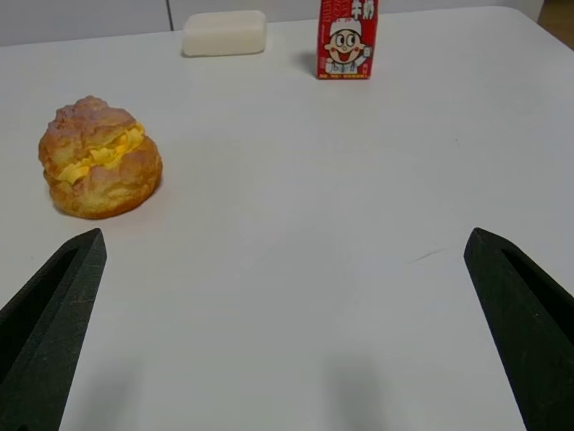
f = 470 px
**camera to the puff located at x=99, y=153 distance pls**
28 centimetres.

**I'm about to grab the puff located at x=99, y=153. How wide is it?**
I'd estimate 7 centimetres.

